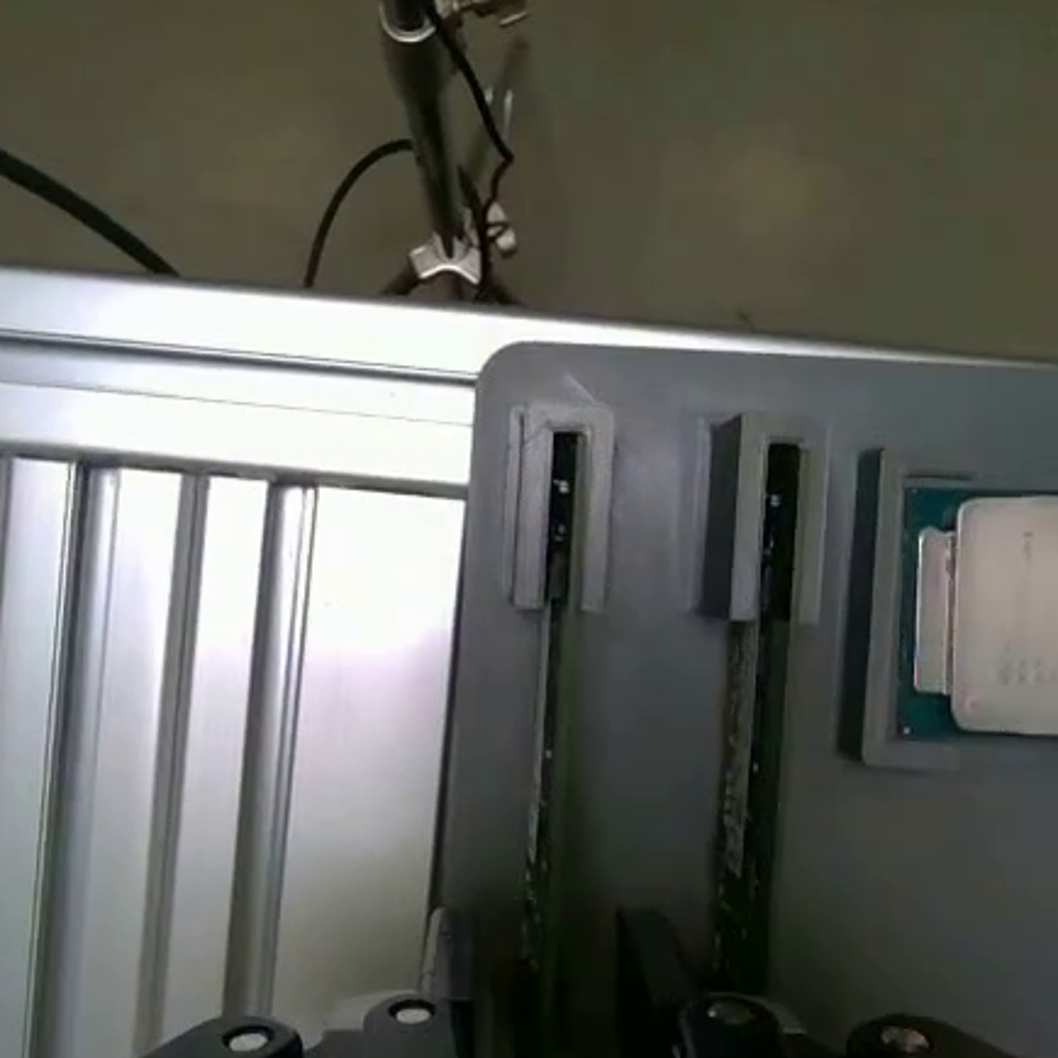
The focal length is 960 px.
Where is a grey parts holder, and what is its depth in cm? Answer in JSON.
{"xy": [1020, 895], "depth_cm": 18.2}
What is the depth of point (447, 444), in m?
0.19
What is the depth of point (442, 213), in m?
0.56
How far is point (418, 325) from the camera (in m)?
0.19
